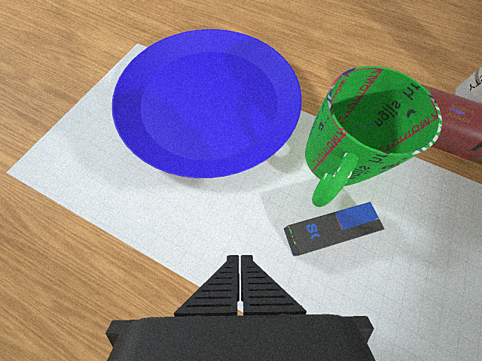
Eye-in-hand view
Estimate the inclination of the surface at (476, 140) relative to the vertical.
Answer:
Approximately 28°
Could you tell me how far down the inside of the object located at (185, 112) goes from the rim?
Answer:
Approximately 1.3 cm
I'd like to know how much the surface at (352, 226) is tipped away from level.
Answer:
Approximately 0°
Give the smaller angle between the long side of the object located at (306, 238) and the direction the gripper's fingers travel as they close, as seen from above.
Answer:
Approximately 15°
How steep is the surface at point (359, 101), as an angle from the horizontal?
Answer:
Approximately 86°
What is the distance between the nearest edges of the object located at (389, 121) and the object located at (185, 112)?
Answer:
Approximately 1.6 cm
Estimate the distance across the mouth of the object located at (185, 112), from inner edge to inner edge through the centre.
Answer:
Approximately 20.6 cm
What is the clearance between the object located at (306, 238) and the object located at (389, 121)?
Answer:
Approximately 1.0 cm
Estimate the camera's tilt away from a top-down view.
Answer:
Approximately 21°
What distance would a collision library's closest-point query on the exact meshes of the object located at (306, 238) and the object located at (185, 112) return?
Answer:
Approximately 6.2 cm
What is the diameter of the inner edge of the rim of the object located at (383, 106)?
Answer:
Approximately 7.6 cm
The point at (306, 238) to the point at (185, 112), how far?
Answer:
Approximately 18.4 cm
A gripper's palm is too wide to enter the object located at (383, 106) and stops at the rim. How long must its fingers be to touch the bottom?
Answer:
Approximately 7.5 cm
